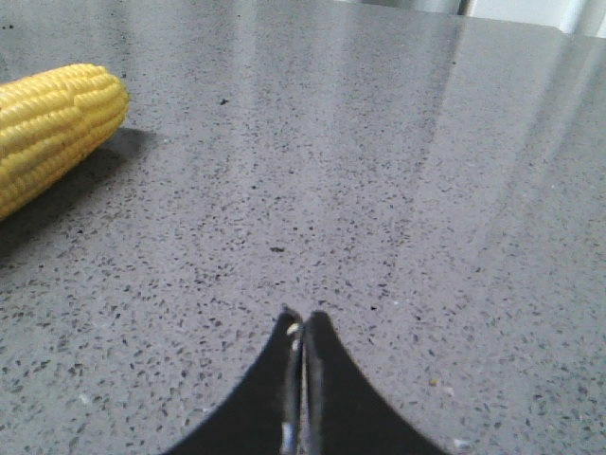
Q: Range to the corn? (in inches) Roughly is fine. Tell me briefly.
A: Looks like 8 in.
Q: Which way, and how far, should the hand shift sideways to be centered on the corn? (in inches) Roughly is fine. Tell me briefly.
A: 4 in left, approximately.
